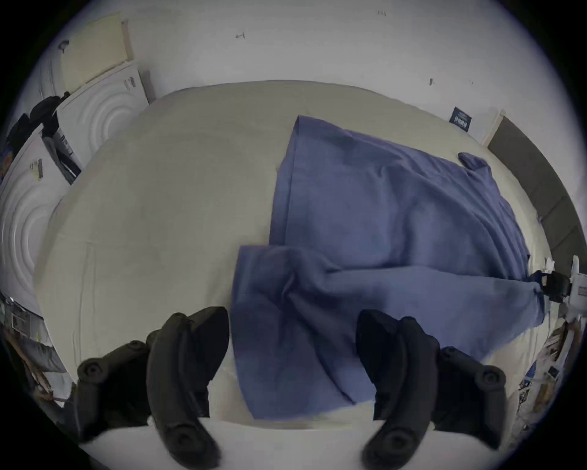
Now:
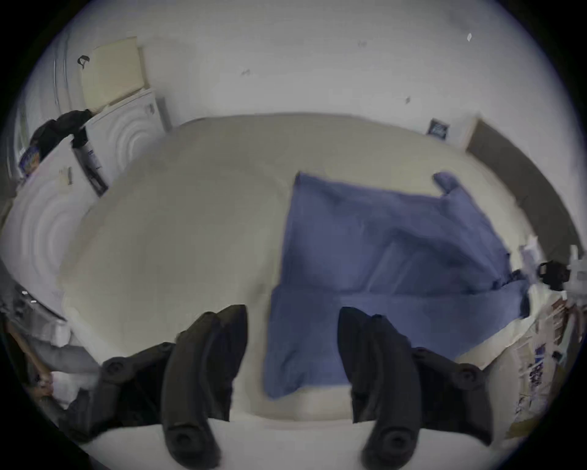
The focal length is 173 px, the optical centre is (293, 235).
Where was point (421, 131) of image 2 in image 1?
[442, 117]
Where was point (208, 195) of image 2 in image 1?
[155, 185]
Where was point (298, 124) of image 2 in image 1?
[299, 92]
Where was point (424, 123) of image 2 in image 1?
[445, 110]
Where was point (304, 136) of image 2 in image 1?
[306, 103]
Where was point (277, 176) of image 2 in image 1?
[256, 153]
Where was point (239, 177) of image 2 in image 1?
[202, 155]
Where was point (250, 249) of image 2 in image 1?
[191, 292]
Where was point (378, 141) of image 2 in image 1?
[400, 120]
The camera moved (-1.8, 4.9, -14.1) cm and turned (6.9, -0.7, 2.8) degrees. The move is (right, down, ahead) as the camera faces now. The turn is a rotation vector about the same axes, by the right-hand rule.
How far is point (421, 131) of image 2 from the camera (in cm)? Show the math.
In image 1: (442, 117)
Lens distortion: too large to triangulate
Depth by eye ≈ 81.4 cm
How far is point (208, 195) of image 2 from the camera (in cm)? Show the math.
In image 1: (155, 185)
Lens distortion: too large to triangulate
Depth by eye ≈ 34.9 cm
